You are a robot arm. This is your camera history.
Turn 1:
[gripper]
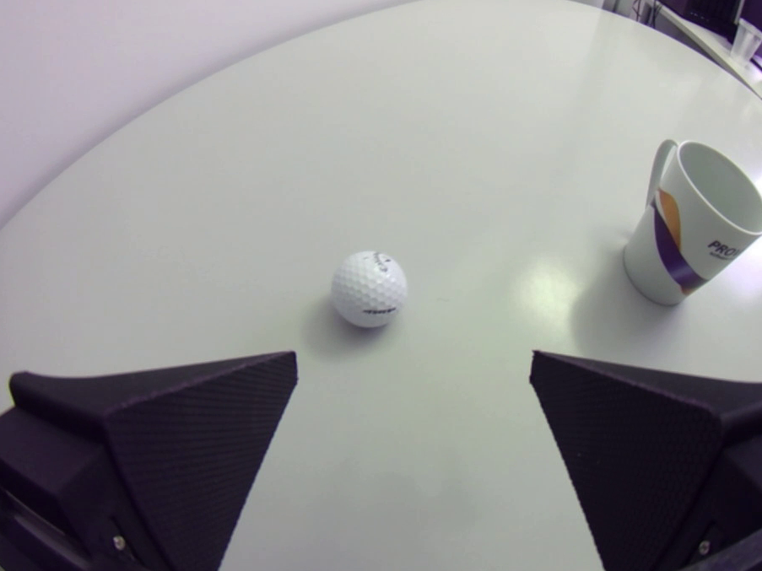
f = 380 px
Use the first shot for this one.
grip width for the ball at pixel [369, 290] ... 4.2 cm
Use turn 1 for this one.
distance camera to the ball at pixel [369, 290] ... 19.9 cm
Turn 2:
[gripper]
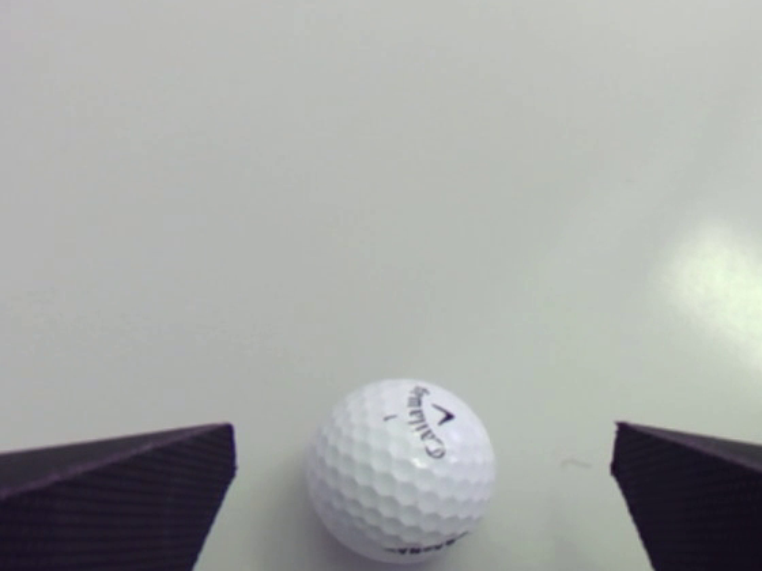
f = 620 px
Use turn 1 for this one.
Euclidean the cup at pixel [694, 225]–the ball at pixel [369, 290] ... 19.2 cm
